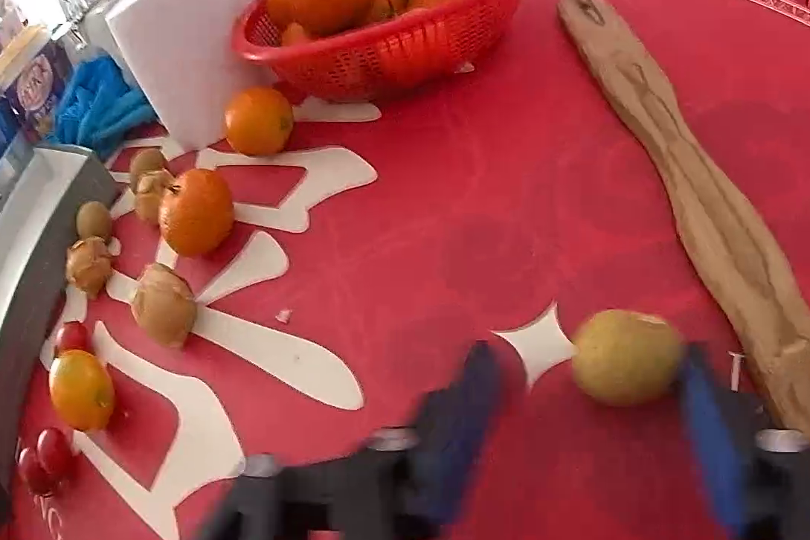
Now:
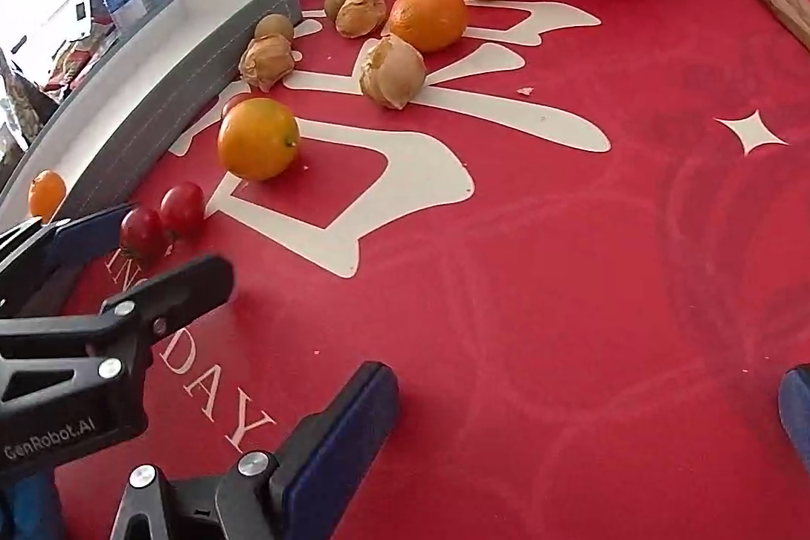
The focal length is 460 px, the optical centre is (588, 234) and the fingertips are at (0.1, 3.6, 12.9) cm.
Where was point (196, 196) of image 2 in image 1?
[60, 442]
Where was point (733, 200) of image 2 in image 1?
[500, 479]
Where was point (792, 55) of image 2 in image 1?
[618, 175]
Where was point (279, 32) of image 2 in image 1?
[91, 232]
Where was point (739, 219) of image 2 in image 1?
[505, 506]
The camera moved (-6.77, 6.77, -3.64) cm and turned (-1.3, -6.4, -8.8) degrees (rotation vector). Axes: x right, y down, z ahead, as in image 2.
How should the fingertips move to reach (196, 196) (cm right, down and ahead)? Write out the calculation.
In image 1: (60, 442)
Lens distortion: too large to triangulate
Depth ≈ 13.6 cm
Right of the camera ≈ -15.9 cm
Down from the camera ≈ -1.5 cm
From the fingertips = (right, down, depth) - fingertips = (-15.9, -1.5, 13.6) - (0.1, 3.6, 12.9) = (-16.0, -5.1, 0.7) cm
Would closing now pinch that exact spot? no
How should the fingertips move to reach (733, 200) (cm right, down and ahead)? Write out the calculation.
In image 1: (500, 479)
Lens distortion: too large to triangulate
Depth ≈ 14.9 cm
Right of the camera ≈ 4.9 cm
Down from the camera ≈ -1.2 cm
From the fingertips = (right, down, depth) - fingertips = (4.9, -1.2, 14.9) - (0.1, 3.6, 12.9) = (4.8, -4.8, 2.0) cm
Would closing now pinch that exact spot? no
